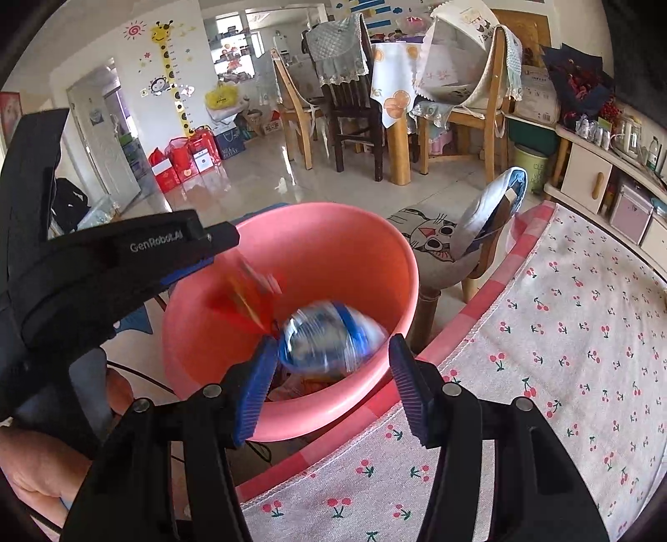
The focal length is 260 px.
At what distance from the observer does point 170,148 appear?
2089mm

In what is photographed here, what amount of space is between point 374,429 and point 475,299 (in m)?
0.14

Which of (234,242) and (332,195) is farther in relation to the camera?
(332,195)

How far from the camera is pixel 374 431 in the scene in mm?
146

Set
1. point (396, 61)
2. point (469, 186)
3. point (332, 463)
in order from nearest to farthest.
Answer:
point (332, 463) < point (396, 61) < point (469, 186)

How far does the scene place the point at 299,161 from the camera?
6.083 feet

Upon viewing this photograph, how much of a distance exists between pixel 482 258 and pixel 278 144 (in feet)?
8.54

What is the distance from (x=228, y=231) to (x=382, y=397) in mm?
153

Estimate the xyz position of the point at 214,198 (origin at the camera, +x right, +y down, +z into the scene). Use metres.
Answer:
(-0.924, -0.596, 1.751)

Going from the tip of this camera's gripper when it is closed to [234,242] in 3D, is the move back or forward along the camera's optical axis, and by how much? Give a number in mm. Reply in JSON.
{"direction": "forward", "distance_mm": 31}

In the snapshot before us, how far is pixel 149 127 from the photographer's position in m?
1.91

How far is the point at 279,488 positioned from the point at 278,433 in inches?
2.17

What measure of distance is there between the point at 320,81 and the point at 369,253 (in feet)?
4.21

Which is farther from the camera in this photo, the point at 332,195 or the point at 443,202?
the point at 332,195

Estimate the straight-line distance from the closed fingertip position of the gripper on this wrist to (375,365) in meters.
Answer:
0.02

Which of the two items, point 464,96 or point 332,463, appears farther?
point 464,96

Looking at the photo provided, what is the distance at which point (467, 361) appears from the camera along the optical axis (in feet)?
0.55

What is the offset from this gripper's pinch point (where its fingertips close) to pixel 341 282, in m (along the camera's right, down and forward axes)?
(0.006, -0.029, 0.155)

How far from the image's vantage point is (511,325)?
177 millimetres

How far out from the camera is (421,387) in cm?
7.7

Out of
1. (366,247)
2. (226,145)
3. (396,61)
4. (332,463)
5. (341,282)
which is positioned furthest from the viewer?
(226,145)

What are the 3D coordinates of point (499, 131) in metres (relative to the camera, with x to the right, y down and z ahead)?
(0.891, -0.787, 1.016)

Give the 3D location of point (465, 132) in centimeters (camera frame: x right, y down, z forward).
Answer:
(89.5, -99.0, 140.2)

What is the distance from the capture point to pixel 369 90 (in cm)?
95.5

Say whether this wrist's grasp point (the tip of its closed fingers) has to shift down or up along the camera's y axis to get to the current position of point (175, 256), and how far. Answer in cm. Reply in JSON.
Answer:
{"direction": "up", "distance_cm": 4.4}

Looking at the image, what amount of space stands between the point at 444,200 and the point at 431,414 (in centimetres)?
126.6

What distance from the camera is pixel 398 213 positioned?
25.63 inches
